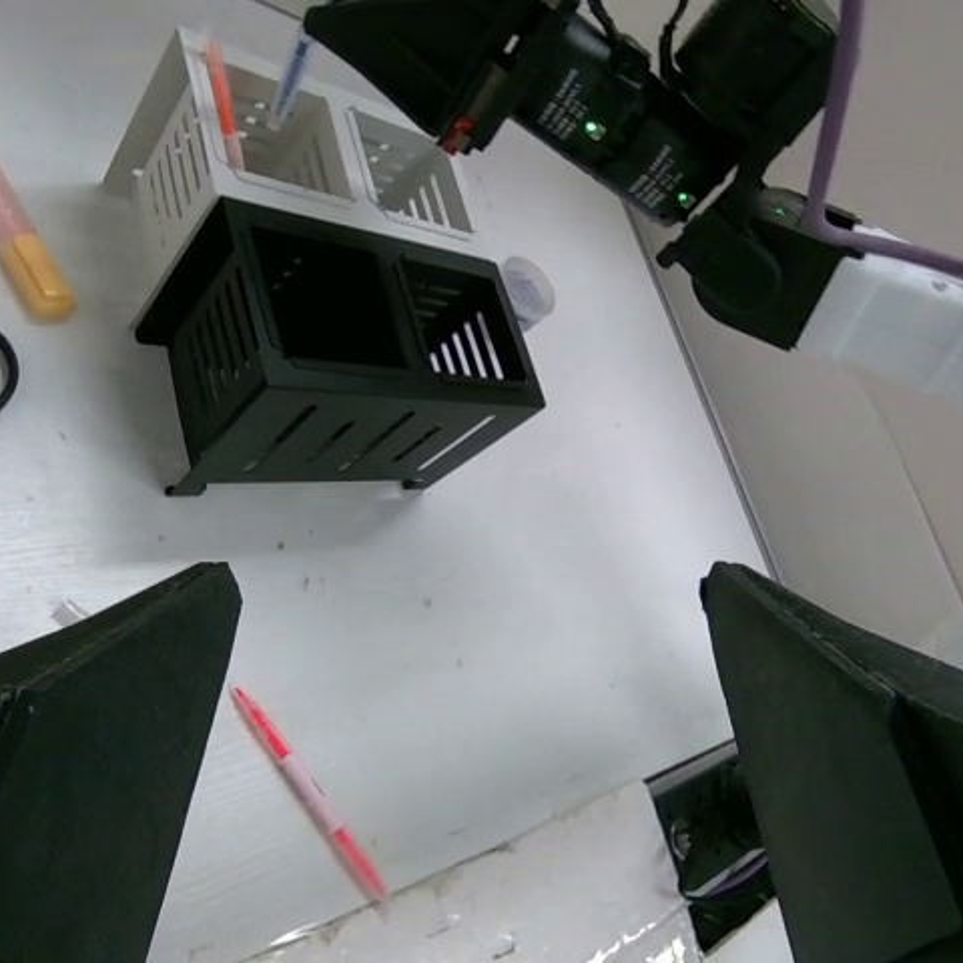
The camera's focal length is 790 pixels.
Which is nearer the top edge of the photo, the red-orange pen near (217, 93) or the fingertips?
the red-orange pen near (217, 93)
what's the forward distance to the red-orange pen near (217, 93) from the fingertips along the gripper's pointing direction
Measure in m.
approximately 0.336 m
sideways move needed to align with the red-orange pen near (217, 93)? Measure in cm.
14.1 cm left
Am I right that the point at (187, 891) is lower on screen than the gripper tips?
yes
